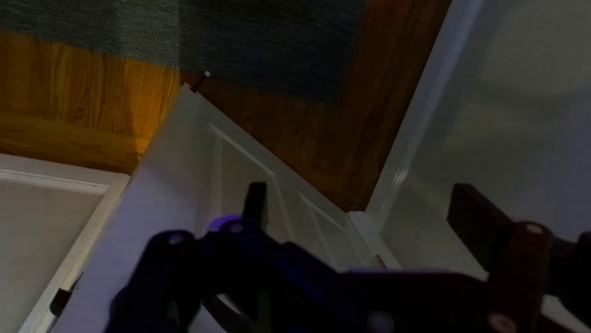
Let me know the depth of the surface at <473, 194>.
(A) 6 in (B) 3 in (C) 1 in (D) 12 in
(A)

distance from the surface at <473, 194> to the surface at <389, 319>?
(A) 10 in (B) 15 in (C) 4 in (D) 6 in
(C)

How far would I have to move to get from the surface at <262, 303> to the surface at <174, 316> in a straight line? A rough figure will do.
1 in.

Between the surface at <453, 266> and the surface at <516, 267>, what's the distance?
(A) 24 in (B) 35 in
(B)

